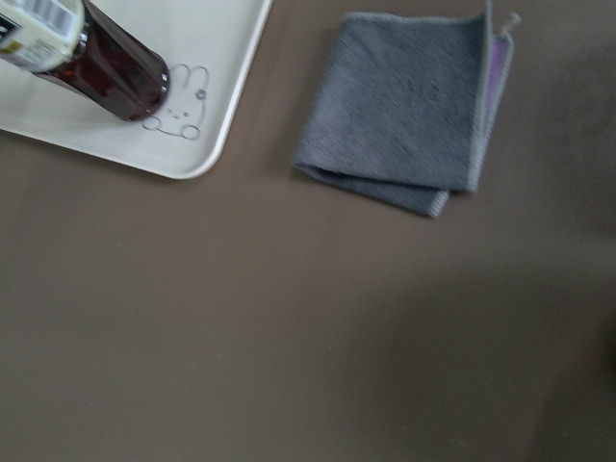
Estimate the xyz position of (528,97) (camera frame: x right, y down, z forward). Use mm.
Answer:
(137, -82, 278)

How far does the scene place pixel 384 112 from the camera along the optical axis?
0.955 ft

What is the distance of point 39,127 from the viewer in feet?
1.17

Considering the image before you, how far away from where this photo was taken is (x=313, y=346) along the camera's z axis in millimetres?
298

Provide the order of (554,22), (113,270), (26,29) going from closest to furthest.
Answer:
1. (26,29)
2. (554,22)
3. (113,270)

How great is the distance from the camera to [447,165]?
0.28 metres

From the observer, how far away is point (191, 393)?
0.32 metres

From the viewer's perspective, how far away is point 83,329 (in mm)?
338

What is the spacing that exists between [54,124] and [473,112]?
1.030 feet

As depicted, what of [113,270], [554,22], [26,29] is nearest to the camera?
[26,29]

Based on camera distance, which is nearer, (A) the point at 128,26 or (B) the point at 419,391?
(B) the point at 419,391

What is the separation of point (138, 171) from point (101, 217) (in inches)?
1.78

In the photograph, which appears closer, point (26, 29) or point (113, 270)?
point (26, 29)

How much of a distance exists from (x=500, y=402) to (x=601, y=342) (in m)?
0.07

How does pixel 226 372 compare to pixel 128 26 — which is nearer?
pixel 226 372

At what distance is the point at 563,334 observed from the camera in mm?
264

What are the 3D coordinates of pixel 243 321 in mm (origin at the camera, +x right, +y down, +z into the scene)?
(-46, 65, 311)

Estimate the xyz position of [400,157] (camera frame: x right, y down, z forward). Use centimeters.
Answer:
(5.9, -4.6, 28.5)

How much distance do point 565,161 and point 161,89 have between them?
0.28 meters

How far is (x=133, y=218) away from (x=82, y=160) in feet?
0.21

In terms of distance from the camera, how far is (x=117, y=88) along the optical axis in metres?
0.30

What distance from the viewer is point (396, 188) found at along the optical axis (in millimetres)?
289

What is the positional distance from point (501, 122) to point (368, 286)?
0.13 m
